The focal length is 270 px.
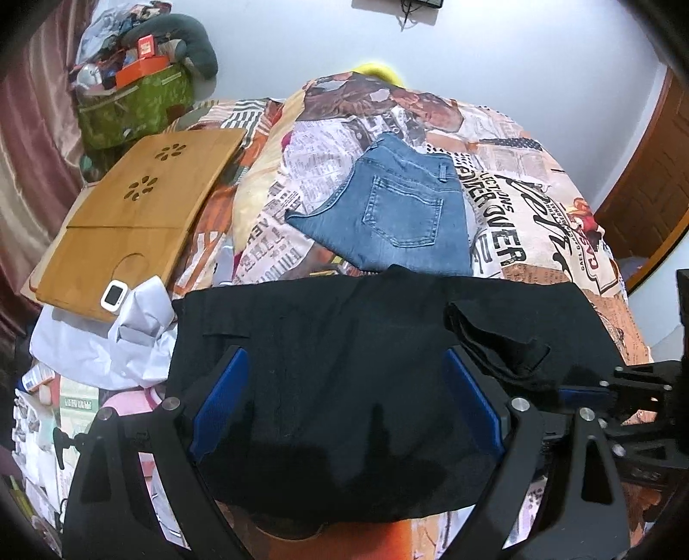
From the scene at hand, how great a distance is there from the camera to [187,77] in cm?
92.0

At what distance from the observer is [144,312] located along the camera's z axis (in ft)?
0.813

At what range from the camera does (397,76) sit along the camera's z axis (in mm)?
1071

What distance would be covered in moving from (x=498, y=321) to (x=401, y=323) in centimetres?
10.0

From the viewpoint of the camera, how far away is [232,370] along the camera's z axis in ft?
0.307

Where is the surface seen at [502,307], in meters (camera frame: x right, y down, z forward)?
(0.163, 0.032, 0.240)

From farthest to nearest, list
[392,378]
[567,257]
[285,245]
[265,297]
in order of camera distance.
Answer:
[567,257] → [285,245] → [265,297] → [392,378]

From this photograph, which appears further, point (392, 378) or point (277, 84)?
point (277, 84)

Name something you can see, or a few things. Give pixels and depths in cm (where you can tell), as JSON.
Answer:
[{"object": "wooden lap desk", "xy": [138, 207], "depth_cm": 35.0}, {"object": "newspaper-print bedspread", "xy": [538, 216], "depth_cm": 36.9}, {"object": "wooden door", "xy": [646, 194]}, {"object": "green bag", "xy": [134, 104]}]

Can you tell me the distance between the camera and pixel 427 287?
0.924 ft

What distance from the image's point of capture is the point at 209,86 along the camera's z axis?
3.459ft

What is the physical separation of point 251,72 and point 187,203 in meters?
1.198

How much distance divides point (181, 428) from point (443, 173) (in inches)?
19.75

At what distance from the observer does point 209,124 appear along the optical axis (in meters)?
0.590

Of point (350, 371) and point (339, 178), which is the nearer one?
point (350, 371)

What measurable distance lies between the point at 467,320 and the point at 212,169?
48.6cm

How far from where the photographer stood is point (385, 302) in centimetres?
26.5

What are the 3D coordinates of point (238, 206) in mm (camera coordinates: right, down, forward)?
(-149, -98, 339)
